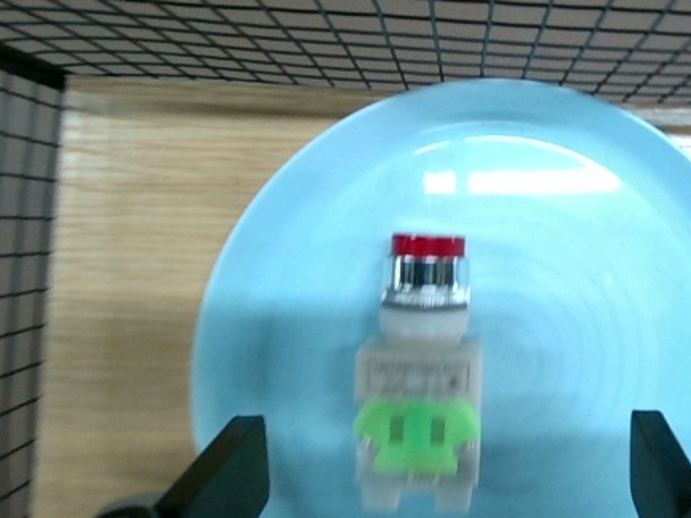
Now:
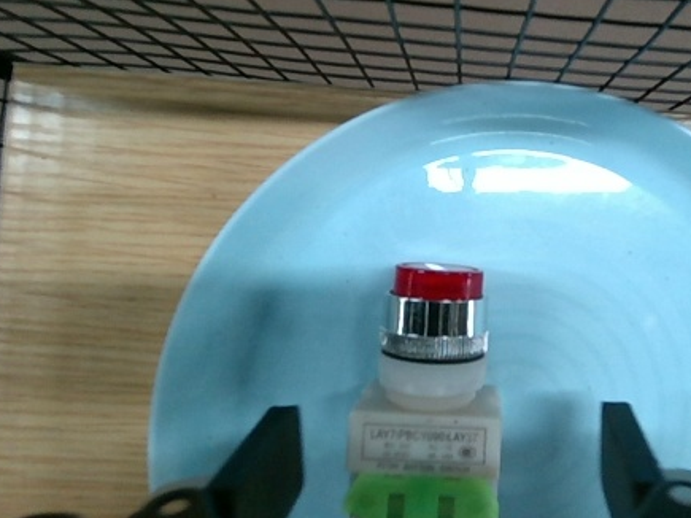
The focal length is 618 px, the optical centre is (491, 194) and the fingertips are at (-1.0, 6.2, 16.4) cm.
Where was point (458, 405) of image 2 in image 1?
[445, 346]
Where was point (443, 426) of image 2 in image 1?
[434, 361]
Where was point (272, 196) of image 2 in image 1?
[286, 181]
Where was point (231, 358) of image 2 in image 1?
[256, 317]
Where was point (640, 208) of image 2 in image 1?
[600, 185]
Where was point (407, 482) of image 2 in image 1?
[405, 407]
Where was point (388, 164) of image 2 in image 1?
[384, 151]
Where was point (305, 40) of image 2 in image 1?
[314, 49]
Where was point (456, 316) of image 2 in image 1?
[443, 274]
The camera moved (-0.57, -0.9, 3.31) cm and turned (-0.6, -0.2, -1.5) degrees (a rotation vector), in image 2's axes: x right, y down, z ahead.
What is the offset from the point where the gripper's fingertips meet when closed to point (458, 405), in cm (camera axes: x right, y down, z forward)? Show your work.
Same point in image 1: (445, 346)
Lens distortion: small
Corrected for the turn = (445, 346) rotated by (0.6, 0.2, 1.5) degrees = (443, 338)
Parallax in y = 338 - 405 = -67 px
Pixels from centre = 338 - 194 = 144 px
Depth = (focal length * move down - pixels from centre * move ahead) / parallax = (618 * (-0.9) - 144 * 3.31) / (-67) = (-556.2 - 476.64) / (-67) = -1032.84 / (-67) = 15.4 cm
Right of the camera = (x - centre x) * depth / focal length = (458 - 491) * 15.4 / 618 = -0.8 cm
Down from the camera = (y - centre y) * depth / focal length = (405 - 194) * 15.4 / 618 = 5.3 cm
From the fingertips = (right, down, depth) - fingertips = (-0.8, 5.3, 15.4) - (-1.0, 6.2, 16.4) = (0.2, -0.9, -1.0) cm
Is that point where the fingertips would close? maybe
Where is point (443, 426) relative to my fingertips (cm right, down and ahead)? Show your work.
Same point in image 1: (434, 361)
Lens distortion: small
Corrected for the turn = (434, 361) rotated by (0.6, 0.2, 1.5) degrees = (432, 353)
Parallax in y = 353 - 426 = -73 px
Pixels from centre = 353 - 194 = 159 px
Depth = (focal length * move down - pixels from centre * move ahead) / parallax = (618 * (-0.9) - 159 * 3.31) / (-73) = (-556.2 - 526.29) / (-73) = -1082.49 / (-73) = 14.8 cm
Right of the camera = (x - centre x) * depth / focal length = (443 - 491) * 14.8 / 618 = -1.1 cm
Down from the camera = (y - centre y) * depth / focal length = (426 - 194) * 14.8 / 618 = 5.6 cm
From the fingertips = (right, down, depth) - fingertips = (-1.1, 5.6, 14.8) - (-1.0, 6.2, 16.4) = (-0.1, -0.6, -1.6) cm
Is that point where the fingertips would close? yes
